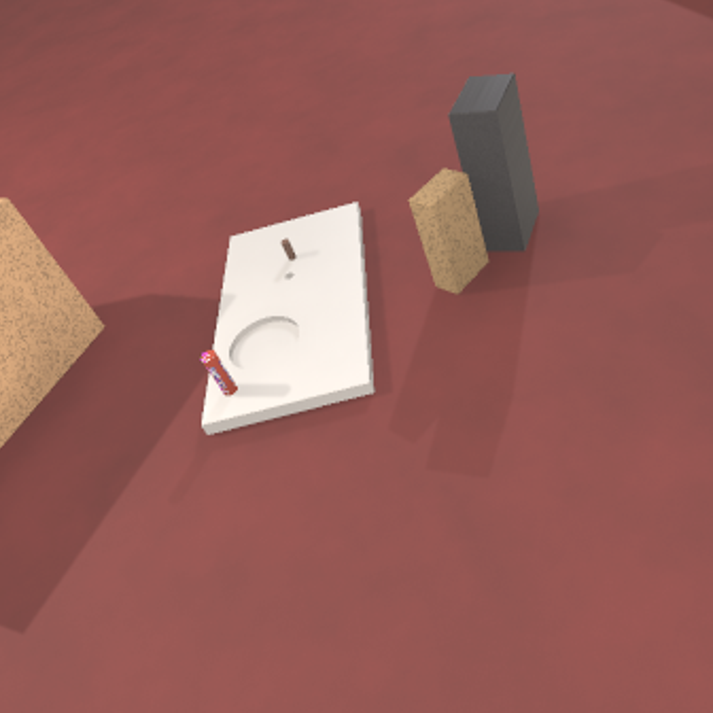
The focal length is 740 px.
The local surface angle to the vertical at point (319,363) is 90°.
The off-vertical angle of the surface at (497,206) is 0°.
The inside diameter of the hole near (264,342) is 4.5cm.
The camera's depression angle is 42°.
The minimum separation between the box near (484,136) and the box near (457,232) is 0.7cm.
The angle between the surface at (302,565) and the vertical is 90°.
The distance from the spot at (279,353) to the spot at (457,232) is 12.9cm.
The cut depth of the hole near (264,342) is 0.4cm.
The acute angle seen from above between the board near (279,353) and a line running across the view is 88°.
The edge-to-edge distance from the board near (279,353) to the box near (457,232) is 4.4cm.
